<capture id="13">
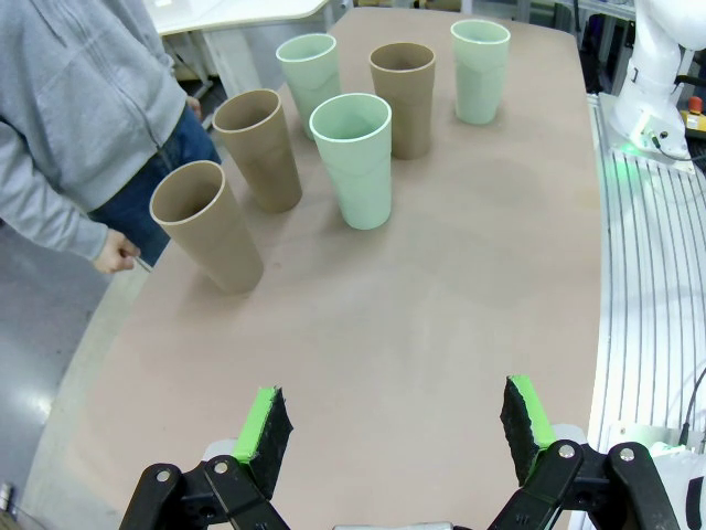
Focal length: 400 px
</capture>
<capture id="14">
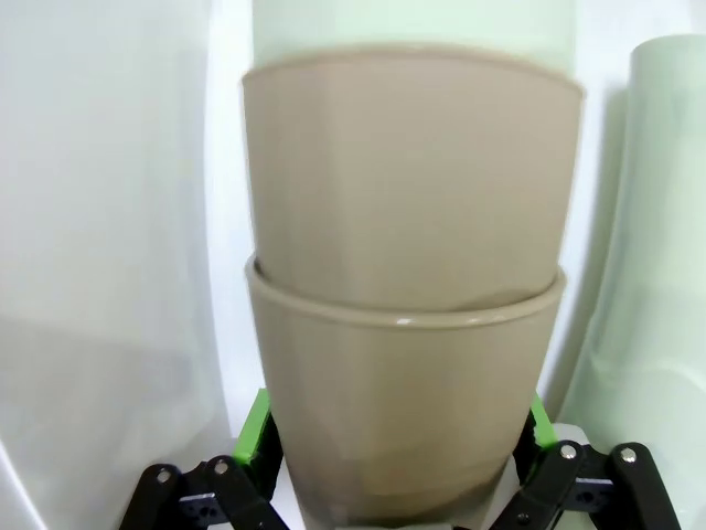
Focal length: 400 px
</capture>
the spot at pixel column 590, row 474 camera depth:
7.9 cm
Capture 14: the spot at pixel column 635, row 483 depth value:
6.7 cm
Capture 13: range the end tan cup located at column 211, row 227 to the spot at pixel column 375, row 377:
23.3 cm
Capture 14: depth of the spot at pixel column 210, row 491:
8.5 cm
